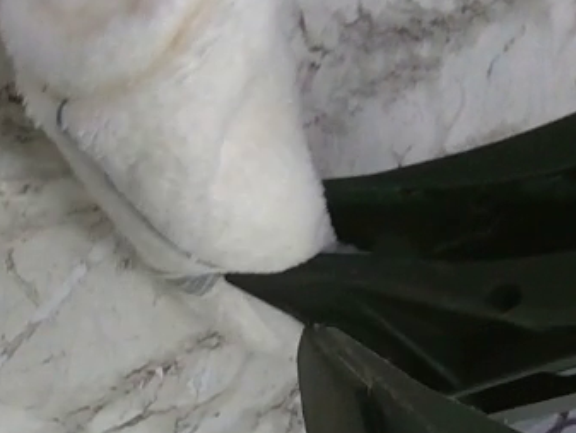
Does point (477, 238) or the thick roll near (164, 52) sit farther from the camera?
point (477, 238)
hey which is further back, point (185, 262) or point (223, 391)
point (223, 391)
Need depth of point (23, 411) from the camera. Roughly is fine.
0.24 metres
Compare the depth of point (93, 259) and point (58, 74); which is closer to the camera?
point (58, 74)
